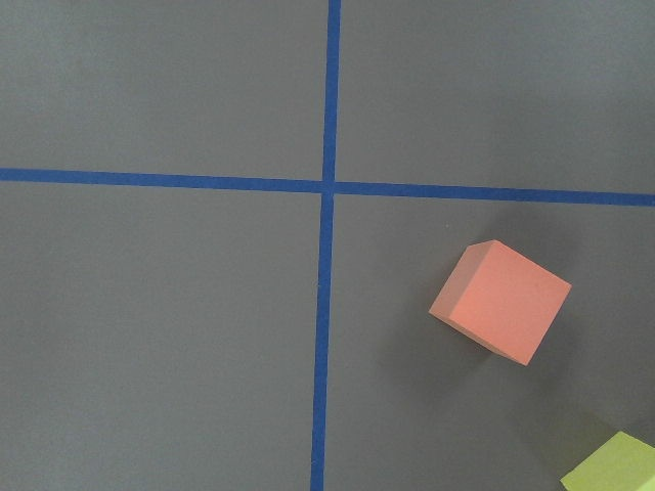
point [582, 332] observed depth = 0.38 meters
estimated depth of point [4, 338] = 0.37 meters
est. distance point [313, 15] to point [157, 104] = 0.15 meters
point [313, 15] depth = 0.39 meters
